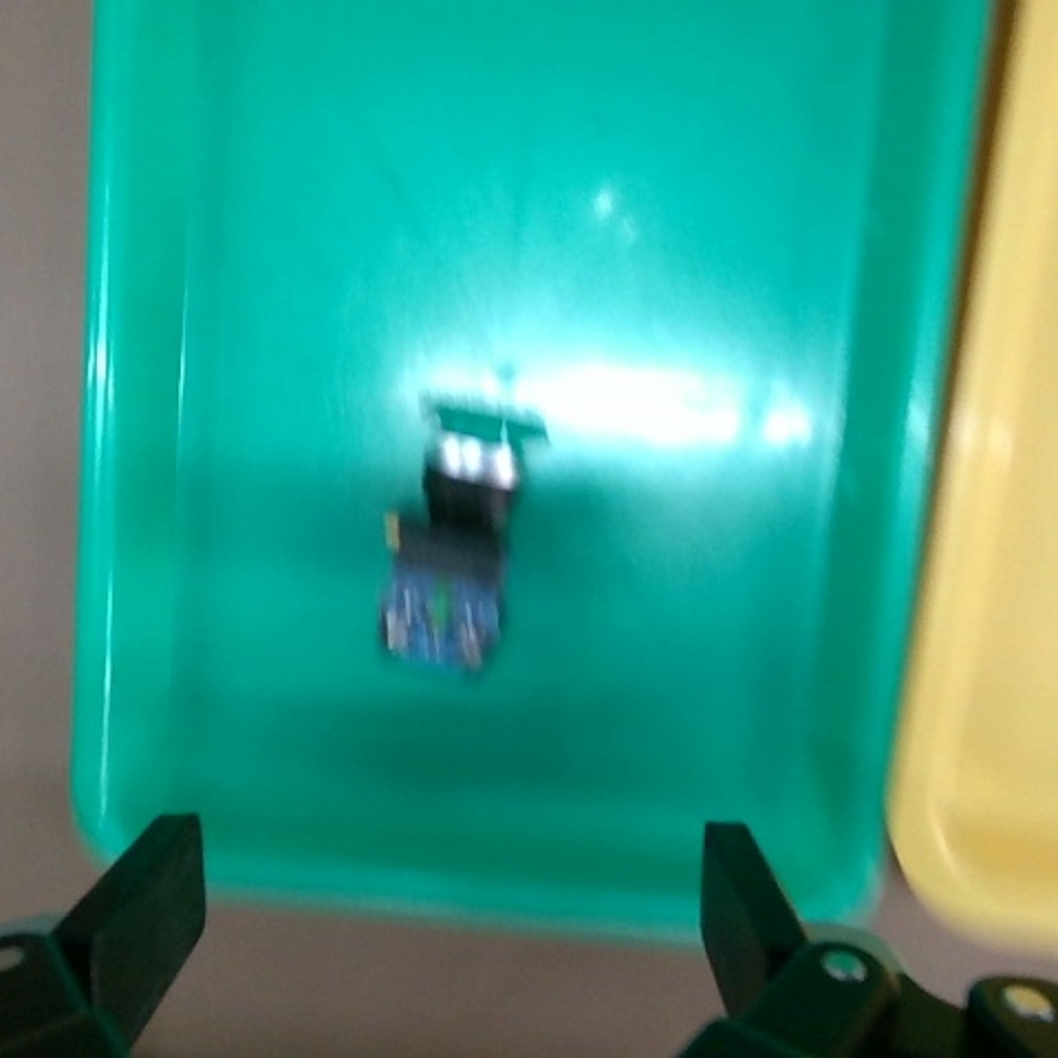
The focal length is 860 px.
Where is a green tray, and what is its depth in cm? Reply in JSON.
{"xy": [655, 221], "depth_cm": 26.5}
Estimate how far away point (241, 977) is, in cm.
29.5
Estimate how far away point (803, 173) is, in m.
0.261
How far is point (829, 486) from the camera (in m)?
0.268
